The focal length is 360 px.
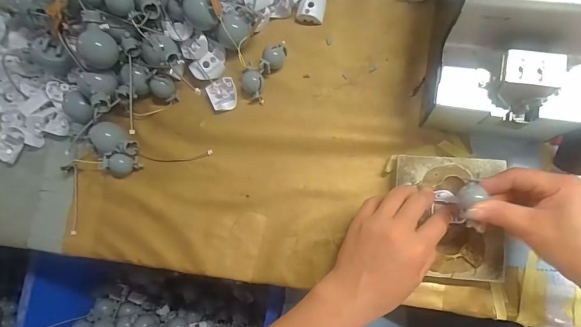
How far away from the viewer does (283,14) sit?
429 mm

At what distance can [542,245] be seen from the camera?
0.832 ft

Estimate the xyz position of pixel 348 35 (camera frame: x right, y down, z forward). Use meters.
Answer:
(0.068, -0.147, 0.410)

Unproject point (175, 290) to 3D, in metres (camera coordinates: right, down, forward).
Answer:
(-0.218, 0.244, 0.693)

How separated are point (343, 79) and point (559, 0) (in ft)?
0.685

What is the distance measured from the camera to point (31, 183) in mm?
457

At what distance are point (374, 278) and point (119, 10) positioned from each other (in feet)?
1.186

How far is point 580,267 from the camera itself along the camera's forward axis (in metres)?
0.243

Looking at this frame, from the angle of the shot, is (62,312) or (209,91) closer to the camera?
(209,91)

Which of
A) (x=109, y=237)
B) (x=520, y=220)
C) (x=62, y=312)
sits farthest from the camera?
(x=62, y=312)

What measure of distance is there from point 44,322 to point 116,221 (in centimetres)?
37.8

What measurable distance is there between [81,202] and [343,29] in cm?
36.9

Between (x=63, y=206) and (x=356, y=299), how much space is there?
1.212 feet

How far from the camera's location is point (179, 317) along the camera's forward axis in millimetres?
665

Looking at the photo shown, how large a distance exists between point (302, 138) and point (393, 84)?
0.380 feet

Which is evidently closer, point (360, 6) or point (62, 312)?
point (360, 6)

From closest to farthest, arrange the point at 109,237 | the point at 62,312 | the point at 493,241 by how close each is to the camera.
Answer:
the point at 493,241 < the point at 109,237 < the point at 62,312

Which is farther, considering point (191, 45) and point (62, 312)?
point (62, 312)

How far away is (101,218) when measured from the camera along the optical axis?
43.0cm

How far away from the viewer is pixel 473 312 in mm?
332

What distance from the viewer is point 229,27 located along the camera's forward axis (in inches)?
15.85

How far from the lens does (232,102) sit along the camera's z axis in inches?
16.39

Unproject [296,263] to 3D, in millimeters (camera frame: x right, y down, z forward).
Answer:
(8, 107, 374)
